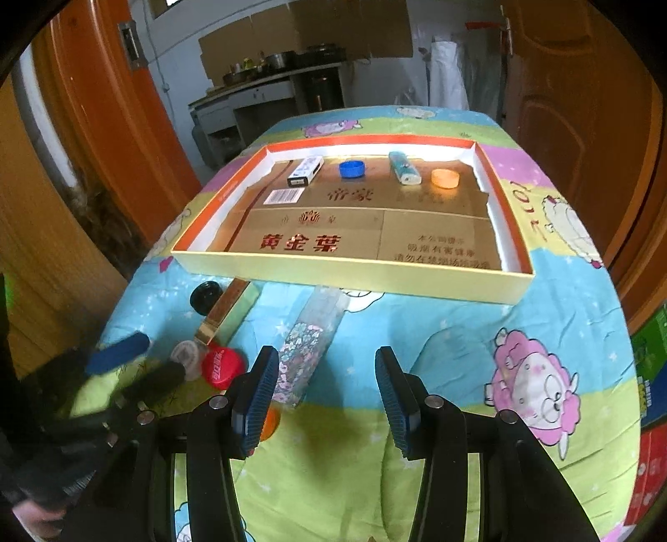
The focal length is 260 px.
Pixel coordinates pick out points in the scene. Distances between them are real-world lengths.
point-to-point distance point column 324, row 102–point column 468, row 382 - 1876 mm
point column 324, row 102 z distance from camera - 1454 mm
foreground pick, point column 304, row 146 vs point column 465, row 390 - point column 465, row 390
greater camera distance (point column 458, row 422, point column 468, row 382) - point column 468, row 382
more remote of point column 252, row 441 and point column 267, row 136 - point column 267, row 136
